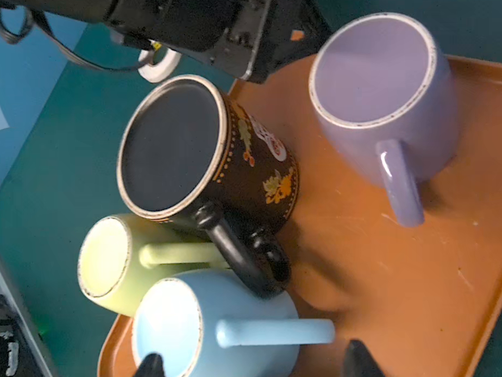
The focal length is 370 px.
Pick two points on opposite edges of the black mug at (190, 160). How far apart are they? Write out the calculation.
Real span ≈ 14.5 cm
Edges: (130, 120), (284, 222)
Apparent span = √((284 − 130)² + (222 − 120)²) = 185 px
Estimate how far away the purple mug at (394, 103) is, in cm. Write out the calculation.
Real span ≈ 10.9 cm
Edges: (334, 33), (446, 165)
Apparent span = √((446 − 334)² + (165 − 33)²) = 173 px
Depth = focal length × real span / apparent span = 370 × 10.9 / 173 = 23.3 cm
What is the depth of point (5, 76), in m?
0.609
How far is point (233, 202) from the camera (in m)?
0.250
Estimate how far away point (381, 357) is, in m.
0.245
